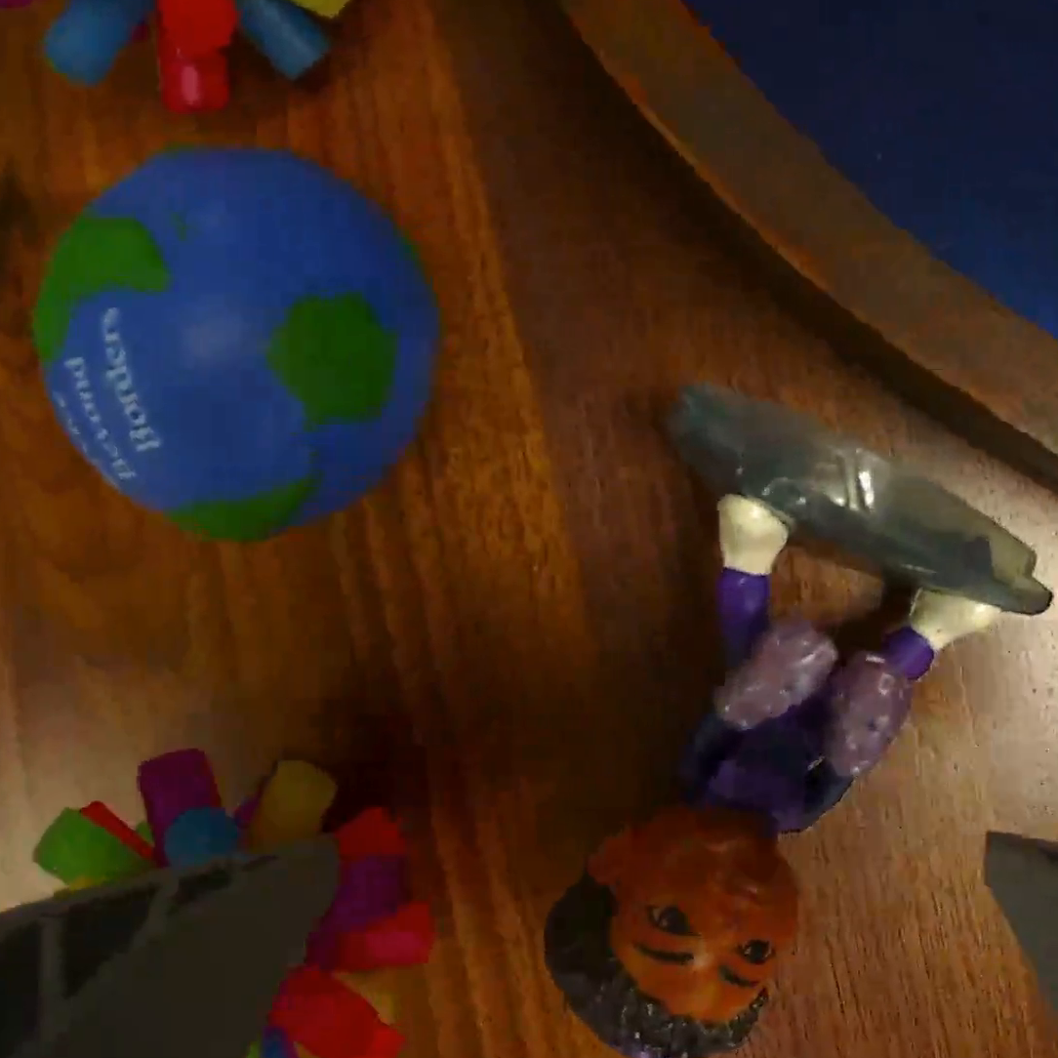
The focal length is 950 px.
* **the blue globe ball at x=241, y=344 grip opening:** 6.0 cm
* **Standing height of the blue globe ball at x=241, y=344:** 6.4 cm
